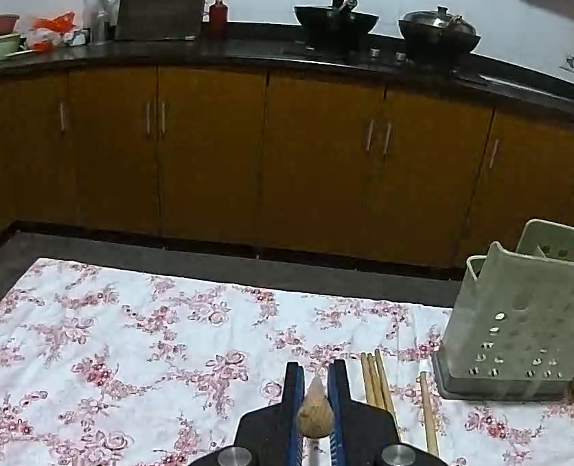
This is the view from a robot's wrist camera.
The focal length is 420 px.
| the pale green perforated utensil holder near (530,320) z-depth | 26.6 centimeters |
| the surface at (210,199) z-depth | 152.2 centimeters |
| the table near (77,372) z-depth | 30.4 centimeters |
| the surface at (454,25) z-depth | 130.4 centimeters |
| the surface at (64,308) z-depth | 36.9 centimeters |
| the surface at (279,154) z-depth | 141.8 centimeters |
